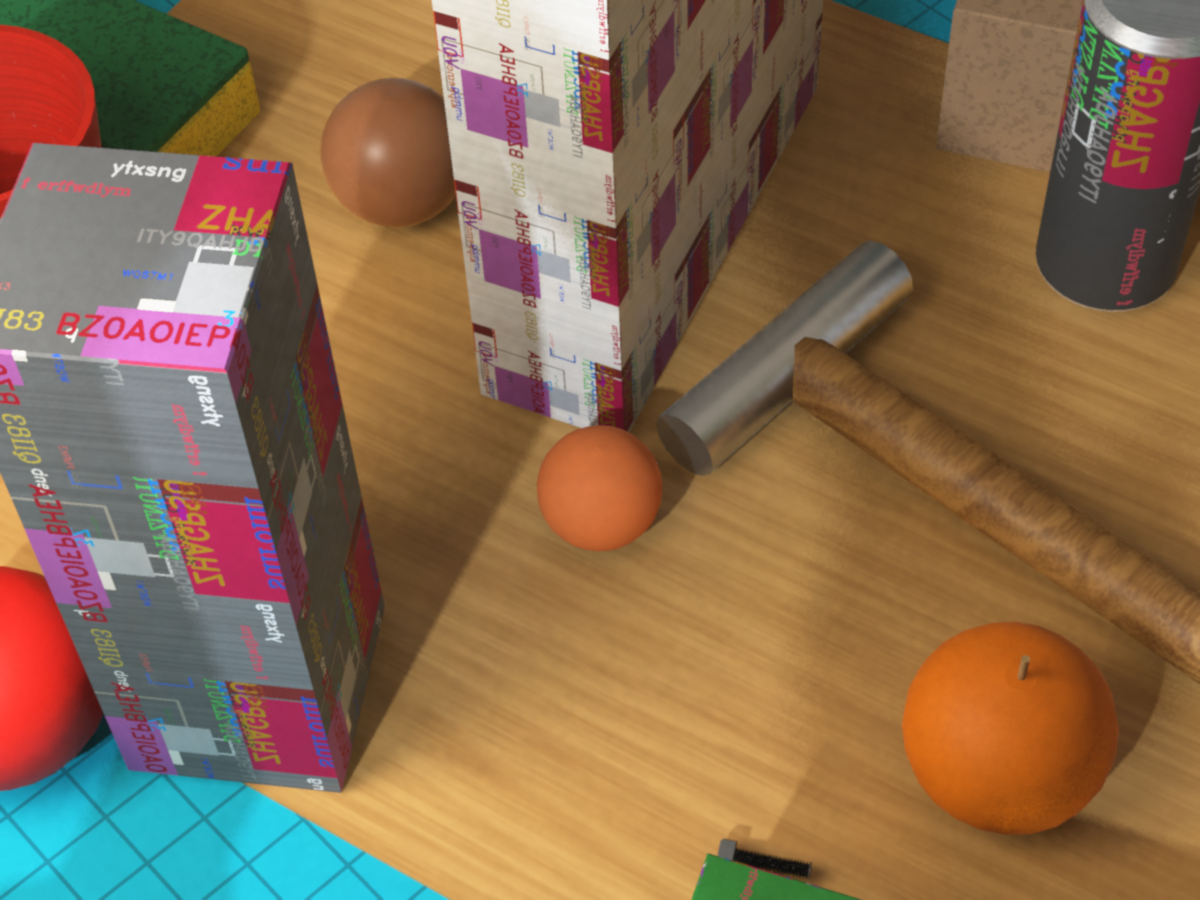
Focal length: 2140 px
Depth estimate for the bolt at pixel (x=763, y=861), please. Round it.
=> Roughly 26 inches.
Please tell me the depth of the ball at pixel (x=599, y=488) as seen from the camera. Round it.
=> Roughly 28 inches.
I need to know which of the box at pixel (x=187, y=459) and point (x=1159, y=109) is farther from the camera.
=> Point (x=1159, y=109).
Which has the larger depth value, point (x=598, y=159) or point (x=1082, y=296)?
=> Point (x=1082, y=296).
